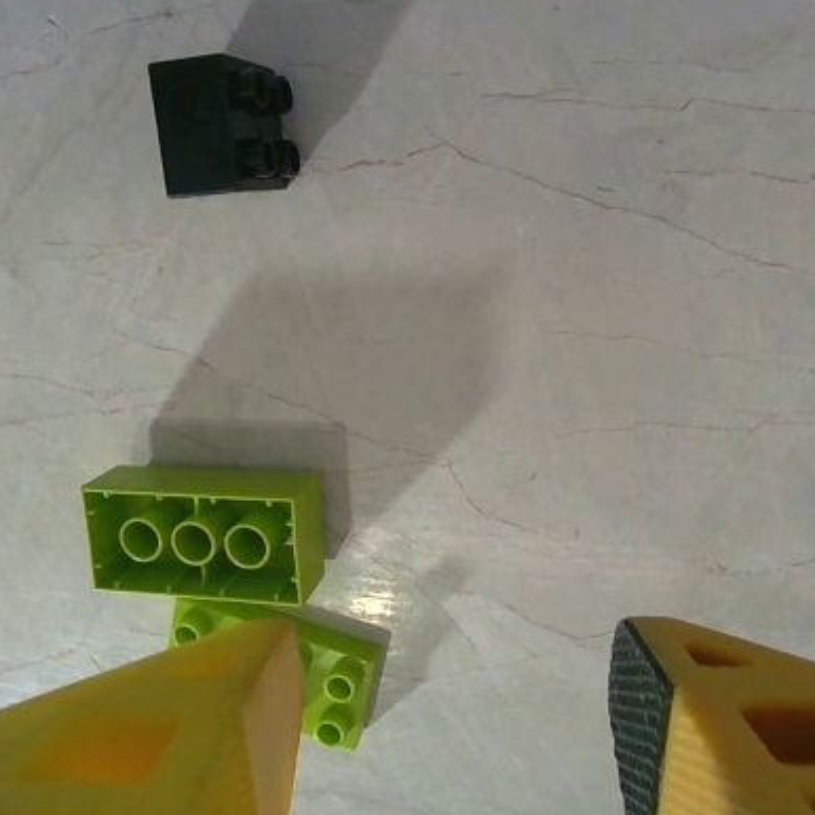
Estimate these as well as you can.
Q: Up or down: where is the green brick at (188, 533) in the image relative to the small black cube at (222, 104)?
A: down
Q: Can you tell me which way the gripper should slide sideways to line up with the small black cube at (222, 104)?
A: left
Q: Is the end effector offset to the left relative to the green brick at (188, 533)? Answer yes or no.
A: no
